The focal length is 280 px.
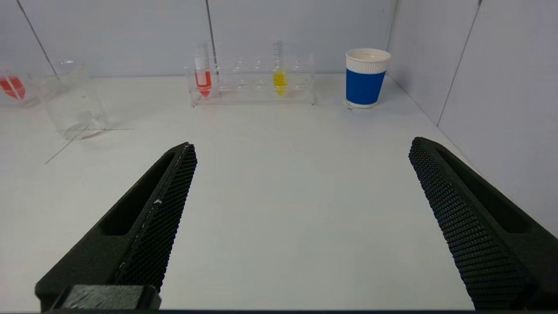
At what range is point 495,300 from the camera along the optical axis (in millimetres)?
73

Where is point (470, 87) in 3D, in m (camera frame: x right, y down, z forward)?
(0.257, -0.100, 0.382)

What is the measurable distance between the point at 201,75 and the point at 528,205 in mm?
506

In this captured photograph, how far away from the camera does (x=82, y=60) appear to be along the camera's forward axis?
26.38 inches

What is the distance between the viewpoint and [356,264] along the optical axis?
10.27 inches

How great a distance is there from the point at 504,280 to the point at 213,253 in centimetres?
24.4

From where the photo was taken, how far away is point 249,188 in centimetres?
35.0

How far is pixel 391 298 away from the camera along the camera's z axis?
23.4 cm

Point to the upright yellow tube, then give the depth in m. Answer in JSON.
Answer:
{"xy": [279, 80], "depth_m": 0.527}

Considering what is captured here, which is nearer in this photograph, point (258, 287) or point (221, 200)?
point (258, 287)

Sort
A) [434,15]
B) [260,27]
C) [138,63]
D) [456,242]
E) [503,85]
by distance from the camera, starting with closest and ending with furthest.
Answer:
[456,242]
[503,85]
[434,15]
[260,27]
[138,63]

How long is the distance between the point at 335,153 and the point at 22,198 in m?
0.400

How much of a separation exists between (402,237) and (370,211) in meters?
0.043

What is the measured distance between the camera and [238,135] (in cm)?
45.2

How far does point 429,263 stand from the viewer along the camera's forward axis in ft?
0.855

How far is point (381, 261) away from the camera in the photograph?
0.263 m

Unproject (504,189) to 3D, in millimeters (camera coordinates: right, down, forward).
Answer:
(261, 34, 330)

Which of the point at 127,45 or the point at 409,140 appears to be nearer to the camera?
the point at 409,140
